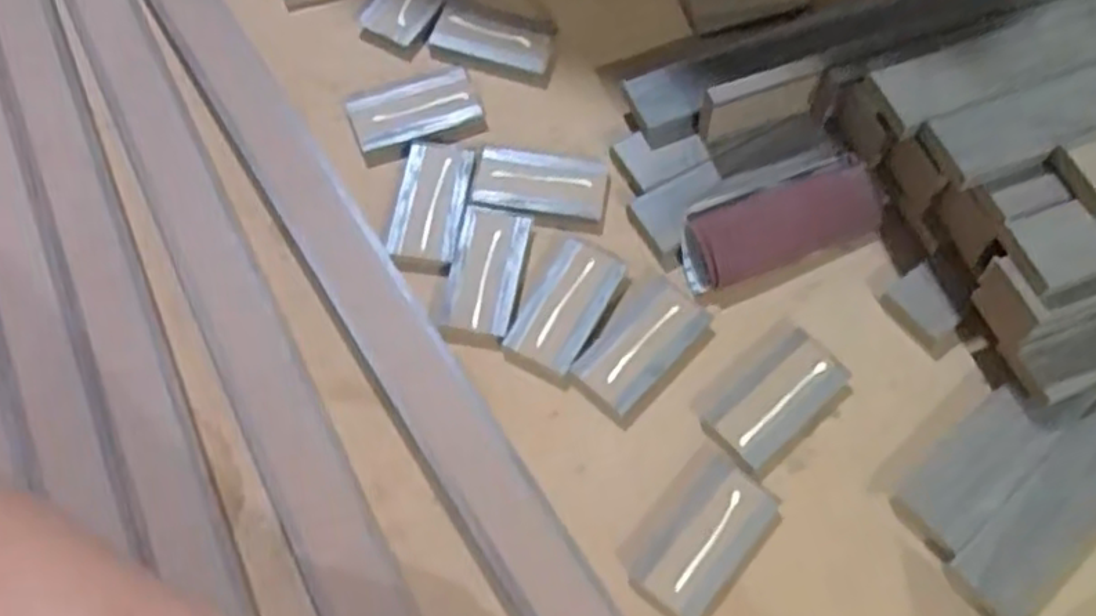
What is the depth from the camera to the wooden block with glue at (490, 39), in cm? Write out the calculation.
Opposite edges: (433, 26), (551, 62)
True size across the line of sight ~ 8.0 cm
Size in the image = sqrt((551 - 433)**2 + (62 - 26)**2) = 123 px
Focal length ~ 850 px
Distance = focal length * true size / size in the image = 850 * 8.0 / 123 = 55.3 cm
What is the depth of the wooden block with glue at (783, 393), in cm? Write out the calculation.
Opposite edges: (721, 445), (823, 346)
True size across the line of sight ~ 7.9 cm
Size in the image = sqrt((823 - 721)**2 + (445 - 346)**2) = 142 px
Distance = focal length * true size / size in the image = 850 * 7.9 / 142 = 47.3 cm
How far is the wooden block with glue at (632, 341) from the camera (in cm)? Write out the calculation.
Opposite edges: (686, 292), (591, 399)
True size across the line of sight ~ 8.0 cm
Size in the image = sqrt((686 - 591)**2 + (399 - 292)**2) = 143 px
Distance = focal length * true size / size in the image = 850 * 8.0 / 143 = 47.6 cm
